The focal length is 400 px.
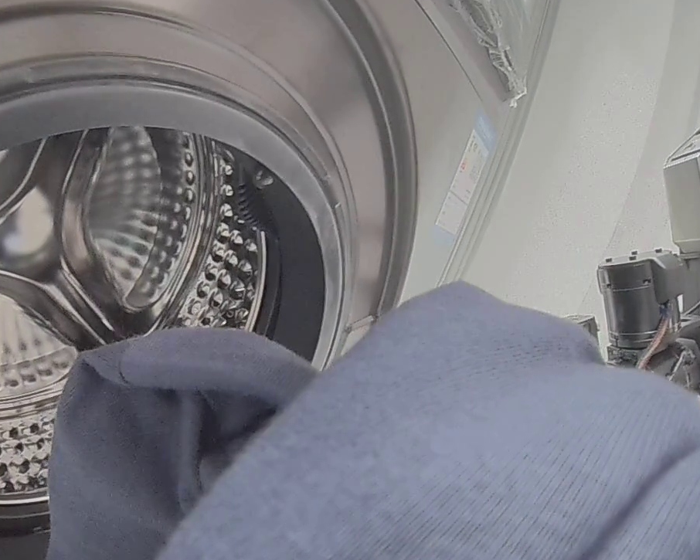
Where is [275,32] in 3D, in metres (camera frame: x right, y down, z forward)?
(-0.026, -0.103, 0.150)

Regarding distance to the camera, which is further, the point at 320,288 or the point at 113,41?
the point at 320,288

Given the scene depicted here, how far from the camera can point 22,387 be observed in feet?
1.194

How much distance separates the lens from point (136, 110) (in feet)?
0.374

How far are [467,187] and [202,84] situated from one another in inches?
10.99

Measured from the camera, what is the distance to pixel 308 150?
191 millimetres

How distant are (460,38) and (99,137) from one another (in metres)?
0.343

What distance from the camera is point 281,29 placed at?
151mm

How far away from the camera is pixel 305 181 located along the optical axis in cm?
19.5

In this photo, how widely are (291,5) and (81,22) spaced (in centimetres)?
8.7

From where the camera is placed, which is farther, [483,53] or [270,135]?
[483,53]

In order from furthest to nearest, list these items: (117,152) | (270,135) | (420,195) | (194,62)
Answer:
(117,152) → (420,195) → (270,135) → (194,62)

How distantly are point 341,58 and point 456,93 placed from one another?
0.399ft

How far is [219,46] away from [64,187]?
304 mm

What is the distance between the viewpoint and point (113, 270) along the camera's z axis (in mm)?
427

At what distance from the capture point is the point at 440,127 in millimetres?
274

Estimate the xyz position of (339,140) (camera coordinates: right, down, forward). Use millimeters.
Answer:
(-4, -74, 210)

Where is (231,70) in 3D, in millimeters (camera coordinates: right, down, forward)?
(-43, -83, 142)

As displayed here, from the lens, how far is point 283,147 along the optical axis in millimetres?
174

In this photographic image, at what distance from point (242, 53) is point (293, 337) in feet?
0.656

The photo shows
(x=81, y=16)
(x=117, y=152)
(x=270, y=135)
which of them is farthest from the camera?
(x=117, y=152)

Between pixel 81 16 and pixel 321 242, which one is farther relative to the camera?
pixel 321 242

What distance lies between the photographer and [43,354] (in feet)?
1.268
